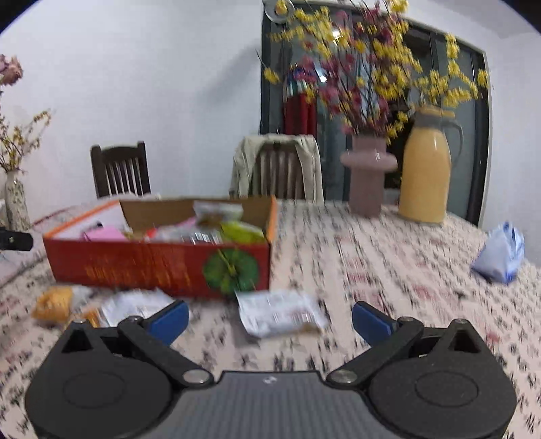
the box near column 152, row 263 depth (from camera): 25 cm
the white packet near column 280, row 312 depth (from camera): 23 cm
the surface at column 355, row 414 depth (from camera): 4 cm
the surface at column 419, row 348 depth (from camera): 8 cm
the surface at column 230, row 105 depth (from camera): 176 cm
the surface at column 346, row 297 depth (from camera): 27 cm
